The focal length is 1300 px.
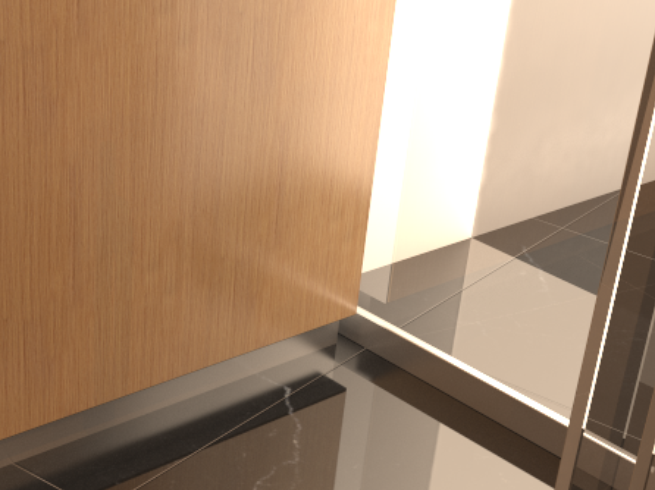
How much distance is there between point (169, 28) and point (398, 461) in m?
0.99

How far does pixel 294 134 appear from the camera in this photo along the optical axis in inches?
105

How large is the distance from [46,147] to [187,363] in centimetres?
63

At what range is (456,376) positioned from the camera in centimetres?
291

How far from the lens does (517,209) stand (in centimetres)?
270

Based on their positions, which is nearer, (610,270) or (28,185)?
(610,270)

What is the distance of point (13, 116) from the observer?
2182mm

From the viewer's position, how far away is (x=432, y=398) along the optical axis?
2.92 m

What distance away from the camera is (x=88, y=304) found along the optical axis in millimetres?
2441

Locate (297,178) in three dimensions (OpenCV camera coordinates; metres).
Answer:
(-0.06, -0.14, 2.72)

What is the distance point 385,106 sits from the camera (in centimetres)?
291

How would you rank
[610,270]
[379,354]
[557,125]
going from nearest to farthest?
[610,270] < [557,125] < [379,354]

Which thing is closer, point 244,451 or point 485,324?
point 244,451

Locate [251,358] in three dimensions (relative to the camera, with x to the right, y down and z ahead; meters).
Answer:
(-0.17, 0.26, 2.92)

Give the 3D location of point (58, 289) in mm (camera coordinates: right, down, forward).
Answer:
(-487, 82, 2377)

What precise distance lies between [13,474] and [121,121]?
0.71 metres

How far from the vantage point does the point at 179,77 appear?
7.89ft

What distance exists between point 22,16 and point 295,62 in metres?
0.63

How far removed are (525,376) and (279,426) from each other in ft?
1.76

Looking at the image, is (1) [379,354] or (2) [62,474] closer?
(2) [62,474]

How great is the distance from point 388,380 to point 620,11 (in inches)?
39.7

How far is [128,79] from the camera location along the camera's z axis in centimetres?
232

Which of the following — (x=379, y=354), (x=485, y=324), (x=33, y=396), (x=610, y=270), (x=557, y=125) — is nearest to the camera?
(x=610, y=270)
